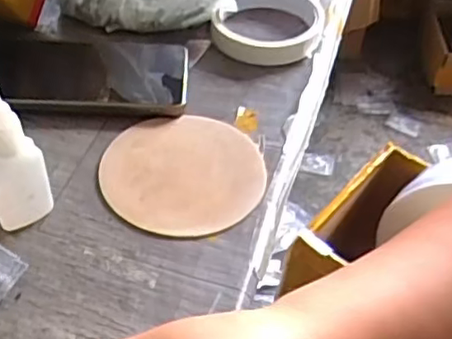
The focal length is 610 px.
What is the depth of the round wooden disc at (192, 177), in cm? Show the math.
Edge pixels: (96, 177), (267, 177)
Actual span: about 11.2 cm
Span in pixels = 267 - 96 = 171 px
Distance = focal length * actual span / span in pixels = 610 * 11.2 / 171 = 40.0 cm
